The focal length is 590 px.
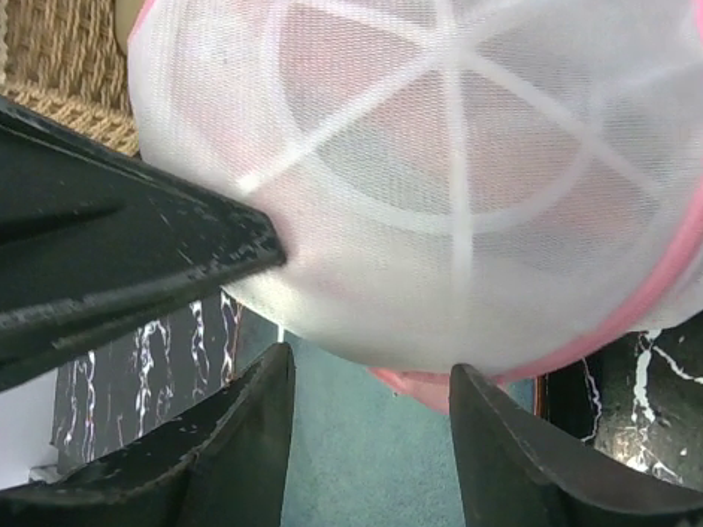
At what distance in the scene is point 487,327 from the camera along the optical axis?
0.143 m

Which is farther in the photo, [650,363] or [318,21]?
[650,363]

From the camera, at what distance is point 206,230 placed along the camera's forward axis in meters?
0.130

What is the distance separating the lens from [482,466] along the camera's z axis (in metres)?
0.102

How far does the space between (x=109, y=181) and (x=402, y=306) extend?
71 mm

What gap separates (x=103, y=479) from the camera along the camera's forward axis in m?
0.076

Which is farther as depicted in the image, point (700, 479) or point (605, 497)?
point (700, 479)

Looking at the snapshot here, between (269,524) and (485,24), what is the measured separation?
0.379ft

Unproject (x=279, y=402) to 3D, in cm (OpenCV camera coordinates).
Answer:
(-1.6, 3.2, 13.4)

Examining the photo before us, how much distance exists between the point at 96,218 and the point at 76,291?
0.055 ft

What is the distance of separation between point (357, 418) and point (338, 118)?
0.208 m

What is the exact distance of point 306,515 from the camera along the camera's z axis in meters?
0.308

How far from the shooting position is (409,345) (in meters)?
0.148

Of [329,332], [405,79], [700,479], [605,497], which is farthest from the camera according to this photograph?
[700,479]

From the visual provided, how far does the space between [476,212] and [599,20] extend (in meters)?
0.054

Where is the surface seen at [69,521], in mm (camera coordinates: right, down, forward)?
(-22, 20, 44)

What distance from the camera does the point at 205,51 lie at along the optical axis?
133 mm

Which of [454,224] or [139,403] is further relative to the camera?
[139,403]

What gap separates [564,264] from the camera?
139 mm

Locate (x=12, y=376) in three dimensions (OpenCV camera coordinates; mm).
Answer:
(-77, 26, 133)

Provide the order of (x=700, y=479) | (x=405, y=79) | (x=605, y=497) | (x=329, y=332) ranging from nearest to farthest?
(x=605, y=497)
(x=405, y=79)
(x=329, y=332)
(x=700, y=479)

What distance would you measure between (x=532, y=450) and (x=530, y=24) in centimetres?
9.2

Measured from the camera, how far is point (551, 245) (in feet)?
0.448
